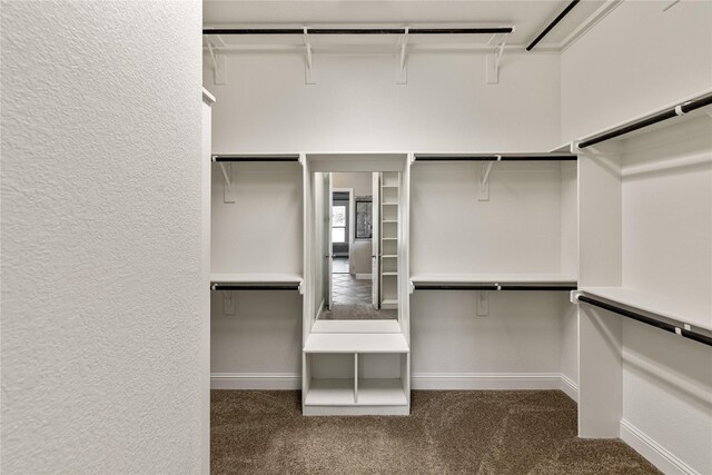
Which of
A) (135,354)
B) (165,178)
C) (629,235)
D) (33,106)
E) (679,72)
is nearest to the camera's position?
(33,106)

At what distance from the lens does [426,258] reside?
2754 millimetres

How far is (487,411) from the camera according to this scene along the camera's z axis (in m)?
2.43

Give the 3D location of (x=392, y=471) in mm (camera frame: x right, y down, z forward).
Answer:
(187, 1208, 1864)

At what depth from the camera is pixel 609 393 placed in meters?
2.11

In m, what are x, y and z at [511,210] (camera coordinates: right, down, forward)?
(1.18, -0.20, 2.74)

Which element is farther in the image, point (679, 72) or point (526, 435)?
point (526, 435)

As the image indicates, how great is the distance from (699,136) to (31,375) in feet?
7.77

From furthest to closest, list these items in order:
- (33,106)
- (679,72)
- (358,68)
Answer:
1. (358,68)
2. (679,72)
3. (33,106)

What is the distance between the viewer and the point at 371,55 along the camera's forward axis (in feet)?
8.84

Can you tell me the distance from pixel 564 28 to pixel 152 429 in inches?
122

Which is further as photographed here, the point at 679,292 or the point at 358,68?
the point at 358,68

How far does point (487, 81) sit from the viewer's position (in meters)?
2.70

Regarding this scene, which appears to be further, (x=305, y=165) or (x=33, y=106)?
(x=305, y=165)

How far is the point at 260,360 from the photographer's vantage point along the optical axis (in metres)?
2.78

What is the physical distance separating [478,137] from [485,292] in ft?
3.82

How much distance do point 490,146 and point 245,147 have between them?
184cm

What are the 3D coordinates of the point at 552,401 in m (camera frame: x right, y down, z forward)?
(1.39, 1.16, 2.56)

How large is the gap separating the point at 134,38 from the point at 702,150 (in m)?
2.19

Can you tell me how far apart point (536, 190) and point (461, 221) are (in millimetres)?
614

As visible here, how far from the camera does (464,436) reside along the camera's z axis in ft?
7.05

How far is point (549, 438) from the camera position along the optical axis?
83.5 inches

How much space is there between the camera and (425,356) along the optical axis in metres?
2.76
